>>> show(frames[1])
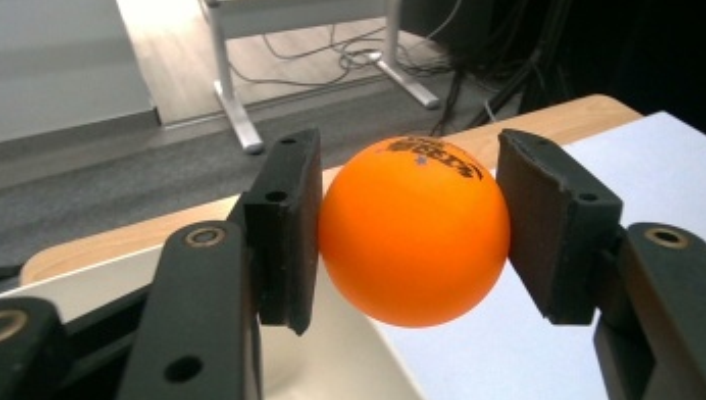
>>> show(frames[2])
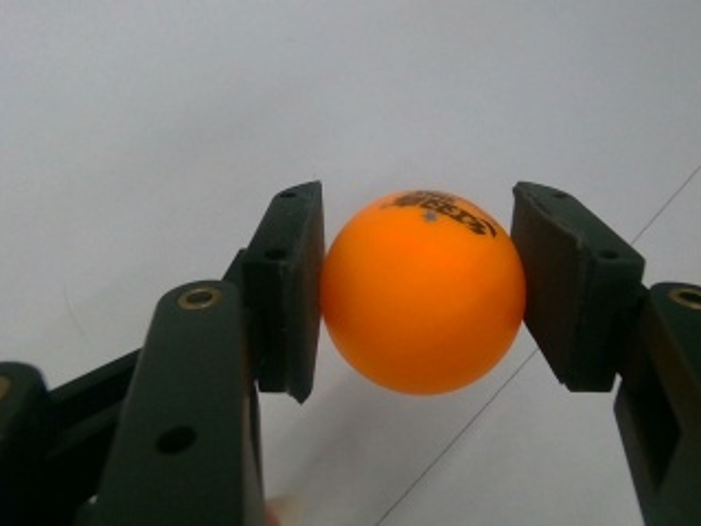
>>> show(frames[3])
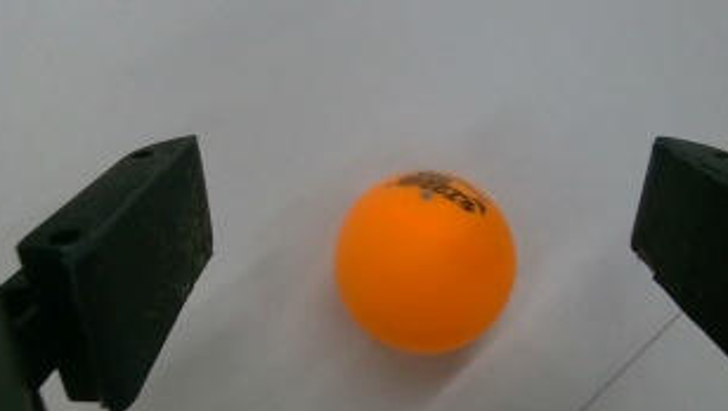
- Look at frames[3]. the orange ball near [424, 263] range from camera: 96 mm
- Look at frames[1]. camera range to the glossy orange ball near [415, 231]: 94 mm
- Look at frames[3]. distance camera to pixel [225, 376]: 121 mm
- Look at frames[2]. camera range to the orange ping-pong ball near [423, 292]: 73 mm
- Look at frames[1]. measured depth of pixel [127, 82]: 1648 mm
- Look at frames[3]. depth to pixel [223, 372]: 121 mm
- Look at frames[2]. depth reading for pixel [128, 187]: 172 mm
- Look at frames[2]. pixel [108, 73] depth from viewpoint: 193 mm
